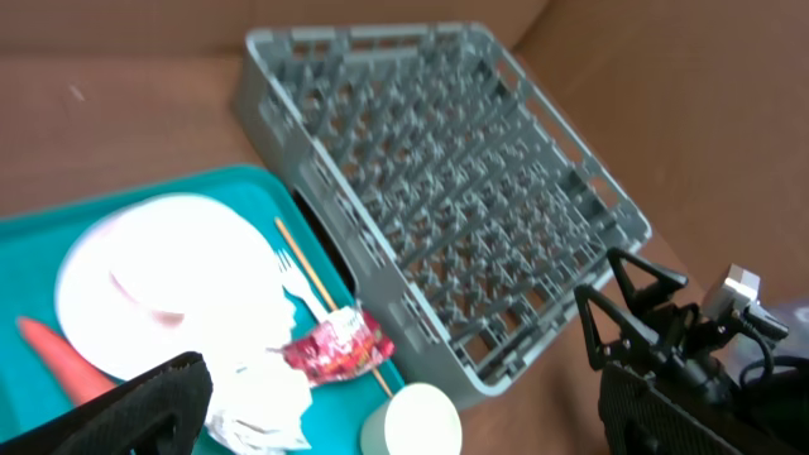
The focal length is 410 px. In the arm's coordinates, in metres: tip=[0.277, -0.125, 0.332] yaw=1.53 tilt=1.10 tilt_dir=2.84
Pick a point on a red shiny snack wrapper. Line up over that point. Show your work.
Red shiny snack wrapper: at (346, 346)
Going straight down, the gripper lands: below the picture
Error right in the picture ≈ 0.094 m
Error up in the picture ≈ 0.105 m
Picture right, in the arm's axes = (cos(yaw), sin(yaw)) = (cos(1.53), sin(1.53)) = (0.041, 0.999)
Picture up, in the arm's axes = (-sin(yaw), cos(yaw)) = (-0.999, 0.041)
Move = error right × picture right + error up × picture up = 0.094 × (0.041, 0.999) + 0.105 × (-0.999, 0.041) = (-0.101, 0.098) m
Target = tip + move = (0.277, -0.125) + (-0.101, 0.098) = (0.176, -0.027) m
Distance to move = √((-0.101)² + 0.098²) = 0.141 m
Lined up to begin with (within 0.02 m)? 0.141 ≥ 0.02, so no
